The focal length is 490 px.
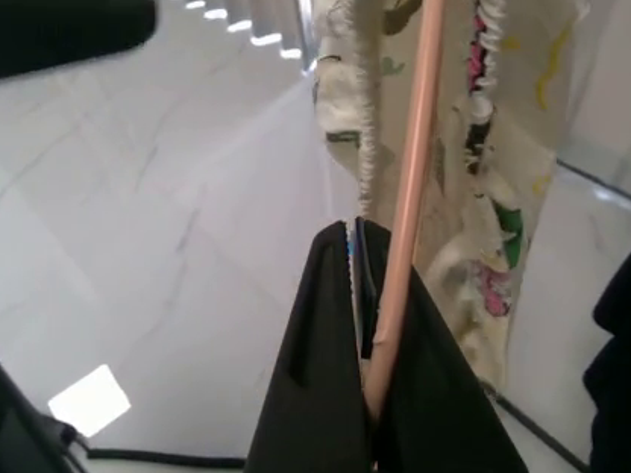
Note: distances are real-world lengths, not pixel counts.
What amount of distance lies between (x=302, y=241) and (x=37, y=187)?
946 millimetres

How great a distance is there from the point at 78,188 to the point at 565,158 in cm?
153.5

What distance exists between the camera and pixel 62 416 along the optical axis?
109.9 centimetres

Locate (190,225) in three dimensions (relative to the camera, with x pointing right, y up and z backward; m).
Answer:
(-0.379, 0.034, -1.484)

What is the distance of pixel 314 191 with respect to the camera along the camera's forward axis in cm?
153.4

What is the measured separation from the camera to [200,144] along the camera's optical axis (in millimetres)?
1732

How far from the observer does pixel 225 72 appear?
201.8 centimetres

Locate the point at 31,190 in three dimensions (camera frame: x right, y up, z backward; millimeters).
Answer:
(-953, 155, -1625)

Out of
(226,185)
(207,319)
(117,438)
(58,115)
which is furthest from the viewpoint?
(58,115)

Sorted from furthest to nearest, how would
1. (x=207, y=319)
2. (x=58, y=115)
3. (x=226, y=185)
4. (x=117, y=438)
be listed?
(x=58, y=115)
(x=226, y=185)
(x=207, y=319)
(x=117, y=438)

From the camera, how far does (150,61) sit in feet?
6.97

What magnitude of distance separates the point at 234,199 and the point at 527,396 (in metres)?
0.98

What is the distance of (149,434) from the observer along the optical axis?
106.2 cm

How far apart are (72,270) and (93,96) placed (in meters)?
0.92

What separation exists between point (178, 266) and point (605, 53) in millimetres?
1226

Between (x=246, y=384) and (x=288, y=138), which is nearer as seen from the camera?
(x=246, y=384)

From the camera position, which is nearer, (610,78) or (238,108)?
(610,78)

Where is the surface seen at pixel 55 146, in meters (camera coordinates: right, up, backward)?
(-0.949, 0.329, -1.777)

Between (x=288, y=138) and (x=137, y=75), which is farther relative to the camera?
(x=137, y=75)

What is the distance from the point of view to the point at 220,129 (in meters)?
1.77

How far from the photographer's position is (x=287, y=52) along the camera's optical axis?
6.645ft

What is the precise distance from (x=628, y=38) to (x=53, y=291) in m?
1.58

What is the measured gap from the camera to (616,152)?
1331 mm
